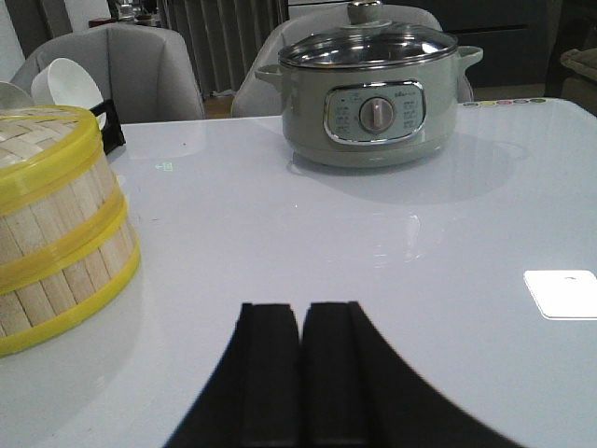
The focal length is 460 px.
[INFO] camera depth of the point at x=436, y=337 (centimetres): 34
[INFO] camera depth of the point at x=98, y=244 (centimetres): 40
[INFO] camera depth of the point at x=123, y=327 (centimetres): 38
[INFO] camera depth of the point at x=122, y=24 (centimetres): 102
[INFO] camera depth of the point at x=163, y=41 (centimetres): 97
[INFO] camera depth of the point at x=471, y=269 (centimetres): 40
